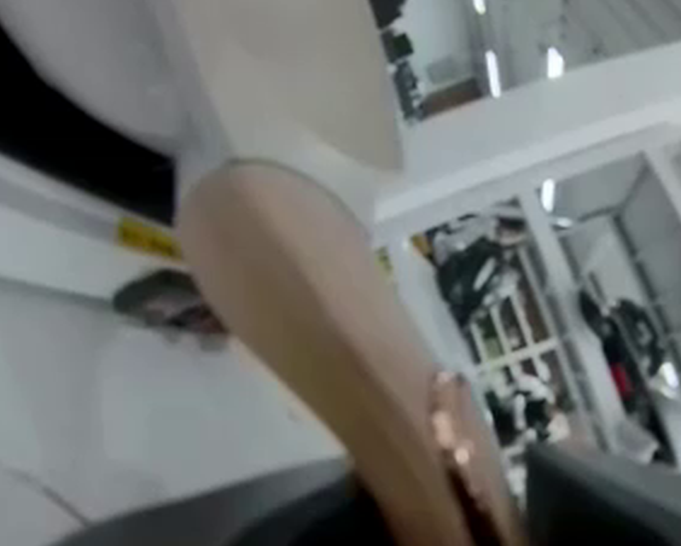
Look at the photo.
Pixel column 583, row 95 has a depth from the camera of 31 inches.
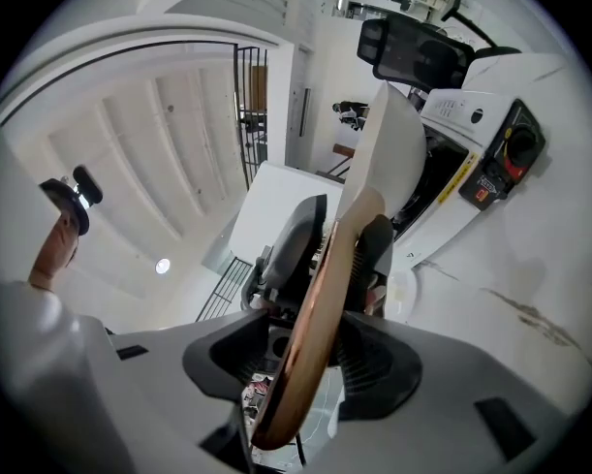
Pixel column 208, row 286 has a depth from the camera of 184 inches.
